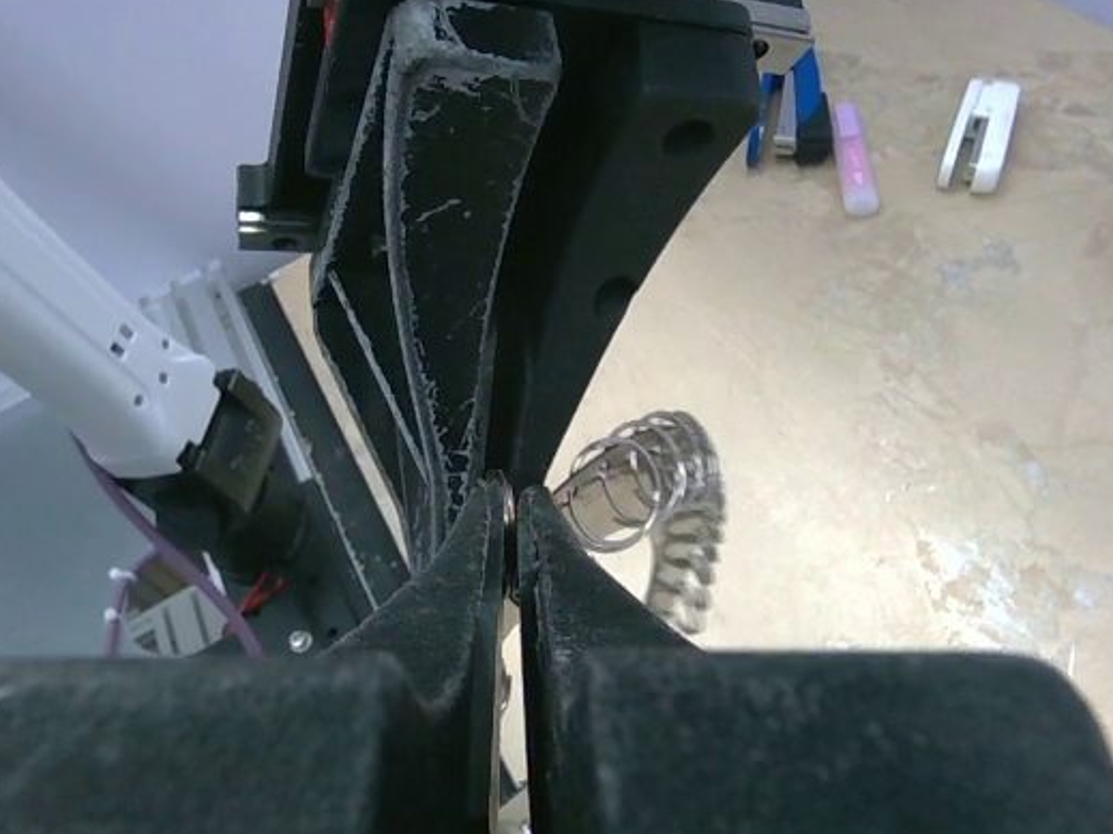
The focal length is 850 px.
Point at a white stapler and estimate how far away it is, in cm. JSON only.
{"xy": [985, 121], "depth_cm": 62.4}
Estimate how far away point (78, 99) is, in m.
0.597
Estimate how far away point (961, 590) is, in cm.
45.9
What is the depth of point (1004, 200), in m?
0.610
